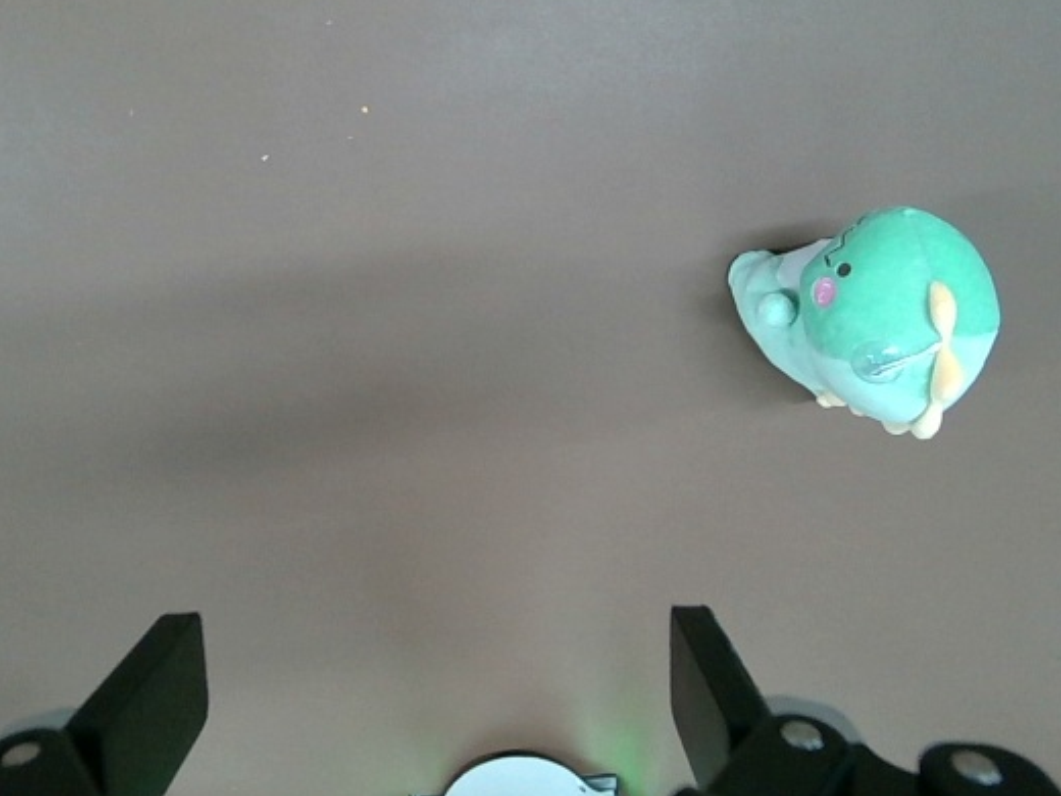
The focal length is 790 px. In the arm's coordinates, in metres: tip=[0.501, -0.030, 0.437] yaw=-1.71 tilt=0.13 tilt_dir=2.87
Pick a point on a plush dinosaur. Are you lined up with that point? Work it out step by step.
Plush dinosaur: pixel (882, 317)
Where the gripper would land: (479, 274)
Gap right in the picture ≈ 0.223 m
Gap up in the picture ≈ 0.002 m
Picture right, in the arm's axes = (cos(yaw), sin(yaw)) = (cos(-1.71), sin(-1.71)) = (-0.139, -0.990)
Picture up, in the arm's axes = (-sin(yaw), cos(yaw)) = (0.990, -0.139)
Move = gap right * picture right + gap up * picture up = 0.223 * (-0.139, -0.990) + 0.002 * (0.990, -0.139) = (-0.029, -0.221) m
New position = tip + move = (0.501, -0.030) + (-0.029, -0.221) = (0.472, -0.251) m
Length of the move = sqrt((-0.029)^2 + (-0.221)^2) = 0.223 m
Lined up (within 0.02 m)? 0.223 >= 0.02, so no
